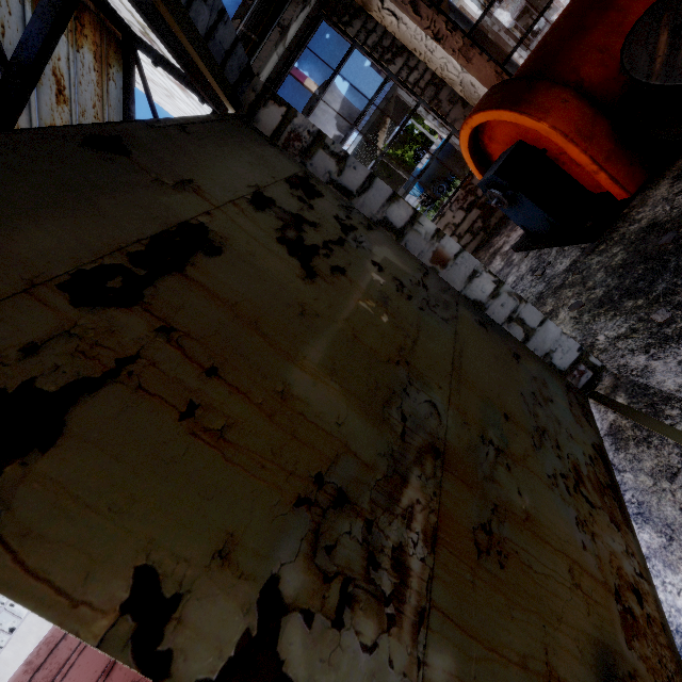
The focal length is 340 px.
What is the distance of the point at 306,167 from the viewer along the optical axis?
9.08 ft

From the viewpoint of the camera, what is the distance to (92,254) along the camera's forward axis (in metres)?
1.25

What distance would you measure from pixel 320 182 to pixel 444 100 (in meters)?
7.68

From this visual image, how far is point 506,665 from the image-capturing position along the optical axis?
3.81ft

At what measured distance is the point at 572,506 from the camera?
1938 mm

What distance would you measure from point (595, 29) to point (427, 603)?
6498mm

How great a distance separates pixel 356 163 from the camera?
2.76 m

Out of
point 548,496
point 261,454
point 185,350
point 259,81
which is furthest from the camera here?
point 259,81

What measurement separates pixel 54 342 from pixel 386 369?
133 cm

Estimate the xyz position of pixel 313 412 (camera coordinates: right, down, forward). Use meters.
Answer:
(-0.11, 0.29, 1.36)

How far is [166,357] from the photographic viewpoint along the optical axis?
1165 mm

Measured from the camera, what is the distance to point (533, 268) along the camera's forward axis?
18.7 ft

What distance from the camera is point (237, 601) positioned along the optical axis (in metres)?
0.88

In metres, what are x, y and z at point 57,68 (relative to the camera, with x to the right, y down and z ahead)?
(-1.80, -1.72, 2.16)

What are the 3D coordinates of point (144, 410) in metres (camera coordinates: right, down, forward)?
(-0.59, 0.21, 1.03)

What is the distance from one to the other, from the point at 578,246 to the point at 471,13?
29.0 meters

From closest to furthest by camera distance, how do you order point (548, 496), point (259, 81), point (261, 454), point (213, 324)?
1. point (261, 454)
2. point (213, 324)
3. point (548, 496)
4. point (259, 81)

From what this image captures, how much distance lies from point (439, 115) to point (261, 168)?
8.01 meters

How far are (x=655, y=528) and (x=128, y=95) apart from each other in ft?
16.2

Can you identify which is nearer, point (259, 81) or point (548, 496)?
point (548, 496)

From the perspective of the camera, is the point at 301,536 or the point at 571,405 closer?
the point at 301,536

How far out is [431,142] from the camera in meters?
52.4

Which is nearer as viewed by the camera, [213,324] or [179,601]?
[179,601]
